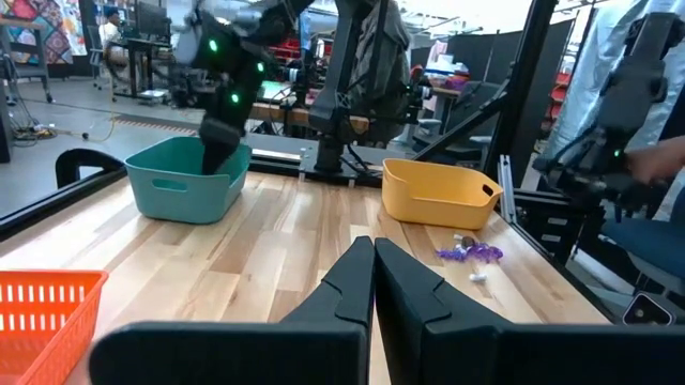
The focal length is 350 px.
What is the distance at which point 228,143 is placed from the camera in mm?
501

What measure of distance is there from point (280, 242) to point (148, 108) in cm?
565.8

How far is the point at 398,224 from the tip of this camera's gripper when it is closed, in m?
0.51

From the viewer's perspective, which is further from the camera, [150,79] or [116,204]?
[150,79]

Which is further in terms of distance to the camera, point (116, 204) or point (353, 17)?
point (353, 17)

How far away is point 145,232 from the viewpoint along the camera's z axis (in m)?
0.46

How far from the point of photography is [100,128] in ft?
13.07

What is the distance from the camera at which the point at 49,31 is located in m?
4.70

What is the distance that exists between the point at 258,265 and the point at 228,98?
252mm

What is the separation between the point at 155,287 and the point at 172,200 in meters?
0.15

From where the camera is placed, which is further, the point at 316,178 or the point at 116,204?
the point at 316,178

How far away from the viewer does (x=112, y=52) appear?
506.9 cm

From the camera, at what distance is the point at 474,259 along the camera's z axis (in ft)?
1.73

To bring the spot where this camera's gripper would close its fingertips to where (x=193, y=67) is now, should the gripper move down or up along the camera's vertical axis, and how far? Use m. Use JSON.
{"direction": "up", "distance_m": 0.190}

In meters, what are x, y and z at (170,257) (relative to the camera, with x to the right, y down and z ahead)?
(-0.212, 0.076, 0.421)

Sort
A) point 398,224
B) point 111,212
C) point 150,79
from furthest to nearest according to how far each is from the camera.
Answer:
point 150,79
point 398,224
point 111,212

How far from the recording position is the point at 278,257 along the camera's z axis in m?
0.46

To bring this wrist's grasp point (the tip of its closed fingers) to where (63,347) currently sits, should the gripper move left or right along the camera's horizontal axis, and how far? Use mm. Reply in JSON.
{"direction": "left", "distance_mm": 206}

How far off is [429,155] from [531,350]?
0.75 meters

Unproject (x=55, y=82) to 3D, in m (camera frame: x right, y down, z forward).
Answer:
(-4.588, -1.783, 5.432)

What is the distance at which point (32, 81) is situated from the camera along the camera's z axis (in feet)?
16.18

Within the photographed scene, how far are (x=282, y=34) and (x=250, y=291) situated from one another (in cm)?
37.9

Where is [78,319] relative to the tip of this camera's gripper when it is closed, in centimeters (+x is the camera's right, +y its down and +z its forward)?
(-20.6, 7.2, 14.3)

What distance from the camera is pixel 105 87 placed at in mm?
5441

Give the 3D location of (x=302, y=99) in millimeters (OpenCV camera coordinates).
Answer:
(-228, -515, 1870)

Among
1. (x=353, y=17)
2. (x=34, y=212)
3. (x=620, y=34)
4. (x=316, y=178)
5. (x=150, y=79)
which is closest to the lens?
(x=34, y=212)

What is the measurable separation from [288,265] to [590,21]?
3172 millimetres
